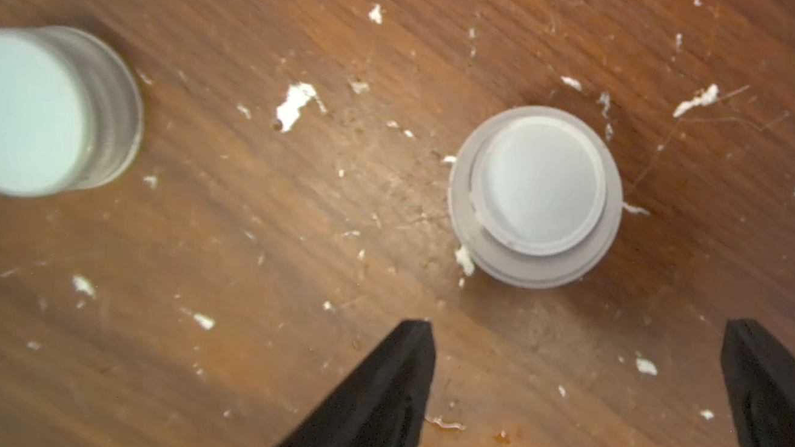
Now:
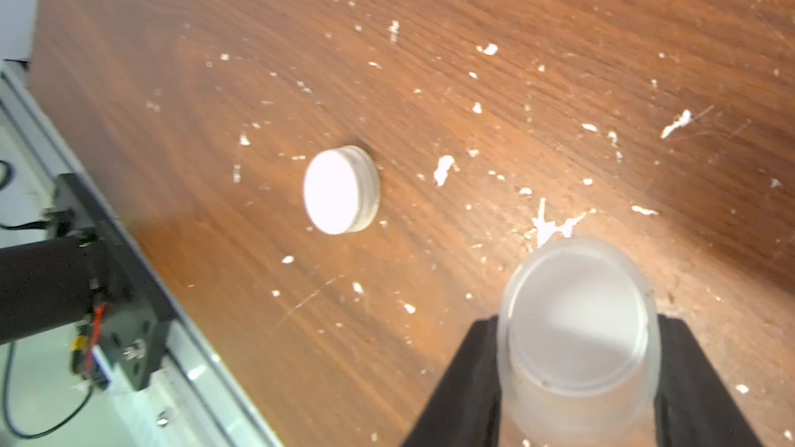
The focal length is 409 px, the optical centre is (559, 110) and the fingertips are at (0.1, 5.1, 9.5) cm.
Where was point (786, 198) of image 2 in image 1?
out of view
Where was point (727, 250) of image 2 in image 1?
[724, 264]
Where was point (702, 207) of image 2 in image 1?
[707, 211]
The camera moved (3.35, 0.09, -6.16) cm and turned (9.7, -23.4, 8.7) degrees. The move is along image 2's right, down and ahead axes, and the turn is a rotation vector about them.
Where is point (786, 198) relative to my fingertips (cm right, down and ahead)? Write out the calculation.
Same point in image 1: out of view, so can't triangulate
Depth ≈ 13.0 cm
Right of the camera ≈ 7.2 cm
Down from the camera ≈ 2.6 cm
From the fingertips = (right, down, depth) - fingertips = (7.2, 2.6, 13.0) - (0.1, 5.1, 9.5) = (7.1, -2.5, 3.5) cm
Between the fingers? no
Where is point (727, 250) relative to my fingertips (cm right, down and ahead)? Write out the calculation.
Same point in image 1: (724, 264)
Lens distortion: small
Without the rotation = (724, 264) rotated by (-9.7, 23.4, -8.7) degrees = (1051, 368)
Disparity in x = 1051 - 727 = 324 px
Pixels from centre = 1051 - 559 = 492 px
Depth = (focal length × move right - pixels from centre × move ahead) / disparity = (409 × 3.35 - 492 × (-6.16)) / 324 = (1370.15 - (-3030.72)) / 324 = 4400.87 / 324 = 13.6 cm
Right of the camera ≈ 5.6 cm
Down from the camera ≈ 4.3 cm
From the fingertips = (right, down, depth) - fingertips = (5.6, 4.3, 13.6) - (0.1, 5.1, 9.5) = (5.5, -0.8, 4.1) cm
Between the fingers? no
